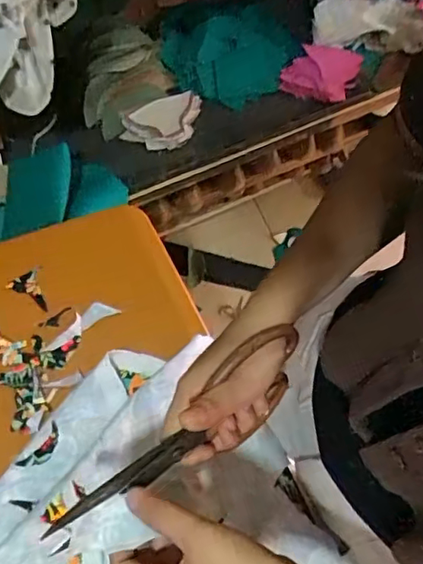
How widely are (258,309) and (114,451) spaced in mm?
217

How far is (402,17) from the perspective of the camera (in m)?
0.797

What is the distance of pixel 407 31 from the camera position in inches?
32.03

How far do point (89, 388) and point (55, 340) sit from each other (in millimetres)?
67

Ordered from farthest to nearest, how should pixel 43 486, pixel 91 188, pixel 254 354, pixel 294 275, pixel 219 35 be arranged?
pixel 219 35 → pixel 91 188 → pixel 43 486 → pixel 294 275 → pixel 254 354

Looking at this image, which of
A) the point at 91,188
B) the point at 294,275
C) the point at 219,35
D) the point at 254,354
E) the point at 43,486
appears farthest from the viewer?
the point at 219,35

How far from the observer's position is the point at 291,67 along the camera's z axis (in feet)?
2.606

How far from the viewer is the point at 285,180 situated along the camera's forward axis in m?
1.214

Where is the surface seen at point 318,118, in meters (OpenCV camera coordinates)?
(0.151, -0.230, 0.811)

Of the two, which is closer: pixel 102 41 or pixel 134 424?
pixel 134 424

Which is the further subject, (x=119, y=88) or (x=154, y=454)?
(x=119, y=88)

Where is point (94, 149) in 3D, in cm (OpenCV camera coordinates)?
(-15.9, -17.9, 77.8)

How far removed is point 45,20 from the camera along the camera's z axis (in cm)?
54.3

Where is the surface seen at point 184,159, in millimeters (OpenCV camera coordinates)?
(-37, -163, 767)

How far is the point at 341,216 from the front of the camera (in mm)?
405

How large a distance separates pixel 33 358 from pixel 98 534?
0.857 feet

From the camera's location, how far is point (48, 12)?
0.540 m

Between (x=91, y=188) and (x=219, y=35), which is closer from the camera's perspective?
(x=91, y=188)

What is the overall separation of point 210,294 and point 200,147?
1.909ft

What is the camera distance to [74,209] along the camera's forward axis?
2.368 ft

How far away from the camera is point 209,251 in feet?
4.364

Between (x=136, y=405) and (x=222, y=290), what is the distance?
0.795m

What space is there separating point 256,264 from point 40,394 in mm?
896
